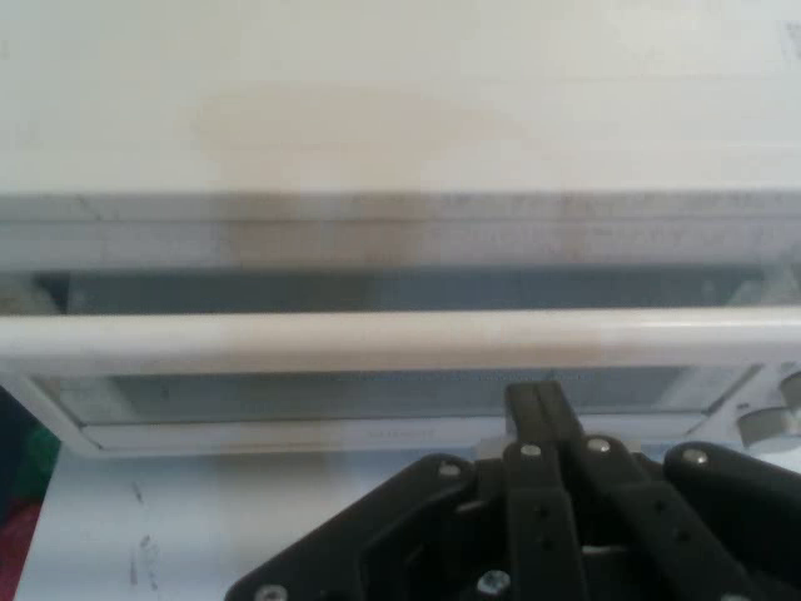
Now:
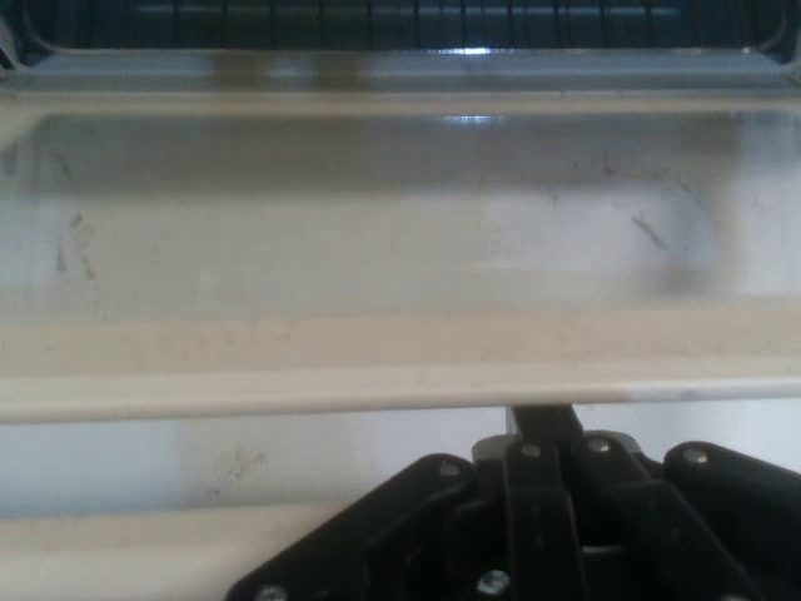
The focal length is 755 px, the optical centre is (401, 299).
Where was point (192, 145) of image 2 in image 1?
[231, 476]
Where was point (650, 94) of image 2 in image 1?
hidden
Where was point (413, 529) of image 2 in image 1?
on the gripper
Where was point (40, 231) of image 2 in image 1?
[118, 551]
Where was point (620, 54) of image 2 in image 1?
hidden
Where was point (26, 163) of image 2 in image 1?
[110, 494]
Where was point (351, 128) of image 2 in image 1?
[349, 458]
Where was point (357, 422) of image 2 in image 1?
out of view
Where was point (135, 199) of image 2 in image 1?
[189, 522]
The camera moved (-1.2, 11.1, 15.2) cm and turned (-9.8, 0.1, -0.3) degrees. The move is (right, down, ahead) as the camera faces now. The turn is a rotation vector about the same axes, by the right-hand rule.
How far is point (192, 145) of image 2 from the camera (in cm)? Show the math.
Same point in image 1: (231, 476)
Lens distortion: small
With the camera's turn undone = (231, 476) rotated by (9.8, -0.1, 0.3) degrees = (233, 343)
Disparity in y = 343 - 145 = 198 px
Pixels from centre = 343 - 299 = 44 px
Depth = (focal length * move down - pixels from centre * move ahead) / disparity = (755 * 11.1 - 44 * 15.2) / 198 = (8380.5 - 668.8) / 198 = 7711.7 / 198 = 38.9 cm
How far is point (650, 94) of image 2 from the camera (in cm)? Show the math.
Same point in image 1: hidden, so can't triangulate
Depth by eye ~ 39.2 cm
